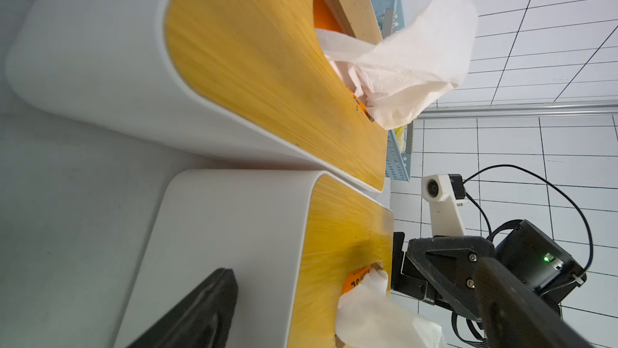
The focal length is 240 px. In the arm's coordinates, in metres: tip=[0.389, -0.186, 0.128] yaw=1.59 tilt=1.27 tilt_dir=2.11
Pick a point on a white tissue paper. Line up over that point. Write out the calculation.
White tissue paper: pixel (402, 71)
Spot straight below the gripper: (311, 270)
Offset right in the picture ≈ 0.032 m
Offset up in the picture ≈ 0.083 m
Picture right, in the arm's axes = (cos(yaw), sin(yaw)) = (cos(1.59), sin(1.59)) = (-0.019, 1.000)
Picture up, in the arm's axes = (-sin(yaw), cos(yaw)) = (-1.000, -0.019)
Move = offset right × picture right + offset up × picture up = 0.032 × (-0.019, 1.000) + 0.083 × (-1.000, -0.019) = (-0.084, 0.030) m
Target = tip + move = (0.389, -0.186) + (-0.084, 0.030) = (0.305, -0.156) m
Distance to move = √((-0.084)² + 0.030²) = 0.089 m
Lined up already (within 0.02 m)? 0.089 ≥ 0.02, so no
